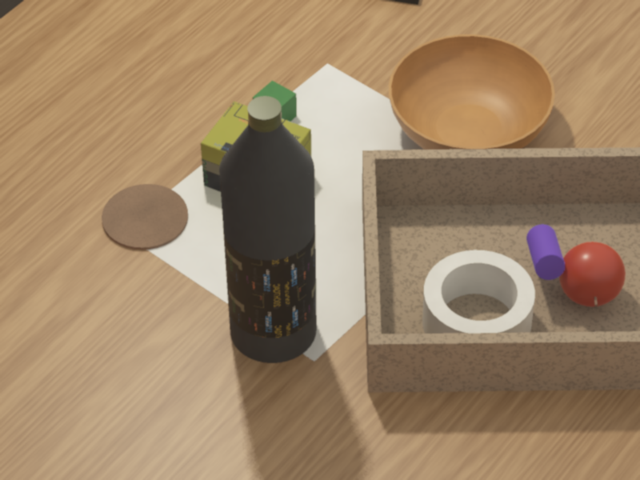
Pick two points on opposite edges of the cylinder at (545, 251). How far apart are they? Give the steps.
Physical size ≈ 2.9 cm
Endpoints: (531, 256), (559, 248)
Apparent size = √((559 - 531)² + (256 - 248)²) = 29 px
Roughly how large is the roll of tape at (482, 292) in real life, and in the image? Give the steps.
Physical size ≈ 10.9 cm
Endpoints: (424, 292), (534, 292)
Apparent size = 534 - 424 = 110 px
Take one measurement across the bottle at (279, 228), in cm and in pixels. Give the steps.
Physical size ≈ 8.6 cm
Endpoints: (223, 231), (314, 227)
Apparent size = √((314 - 223)² + (231 - 227)²) = 91 px
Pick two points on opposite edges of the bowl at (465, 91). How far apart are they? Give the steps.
Physical size ≈ 17.9 cm
Endpoints: (389, 91), (554, 91)
Apparent size = 554 - 389 = 165 px
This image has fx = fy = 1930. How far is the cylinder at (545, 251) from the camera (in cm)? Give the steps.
Distance = focal length × physical size / apparent size = 1930 × 2.9 / 29 = 193.0 cm
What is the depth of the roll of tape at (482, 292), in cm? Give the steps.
Distance = focal length × physical size / apparent size = 1930 × 10.9 / 110 = 191.2 cm
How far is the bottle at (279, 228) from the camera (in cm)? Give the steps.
Distance = focal length × physical size / apparent size = 1930 × 8.6 / 91 = 182.4 cm
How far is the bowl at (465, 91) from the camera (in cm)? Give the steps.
Distance = focal length × physical size / apparent size = 1930 × 17.9 / 165 = 209.4 cm
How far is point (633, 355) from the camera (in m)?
1.862
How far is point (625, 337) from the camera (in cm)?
184.9
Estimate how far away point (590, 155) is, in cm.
201.2
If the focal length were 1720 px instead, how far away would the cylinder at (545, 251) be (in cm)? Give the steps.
Distance = focal length × physical size / apparent size = 1720 × 2.9 / 29 = 172.0 cm
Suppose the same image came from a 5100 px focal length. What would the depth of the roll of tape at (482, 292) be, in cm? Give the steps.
Distance = focal length × physical size / apparent size = 5100 × 10.9 / 110 = 505.4 cm
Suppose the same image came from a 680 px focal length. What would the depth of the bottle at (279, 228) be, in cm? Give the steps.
Distance = focal length × physical size / apparent size = 680 × 8.6 / 91 = 64.3 cm
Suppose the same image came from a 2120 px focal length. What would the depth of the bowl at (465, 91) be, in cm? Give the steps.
Distance = focal length × physical size / apparent size = 2120 × 17.9 / 165 = 230.0 cm
